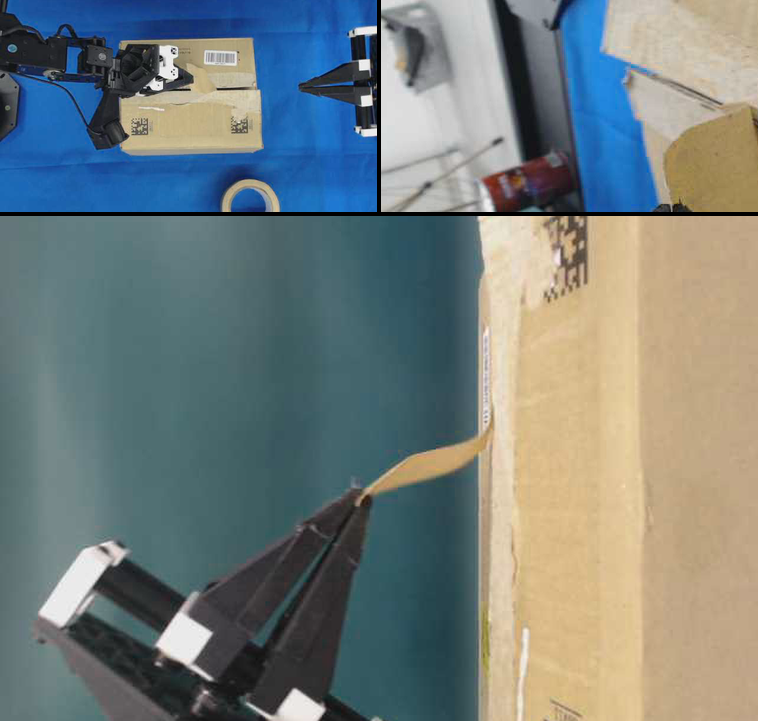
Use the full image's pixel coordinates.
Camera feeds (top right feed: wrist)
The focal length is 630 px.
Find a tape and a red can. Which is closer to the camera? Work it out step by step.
Tape: pixel (718, 170), depth ≈ 19.3 cm
Red can: pixel (526, 183), depth ≈ 72.3 cm
Compare the depths: 19.3 < 72.3
Closer to the camera: tape
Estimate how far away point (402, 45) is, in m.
3.610
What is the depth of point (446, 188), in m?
3.849
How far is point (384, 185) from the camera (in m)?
3.966
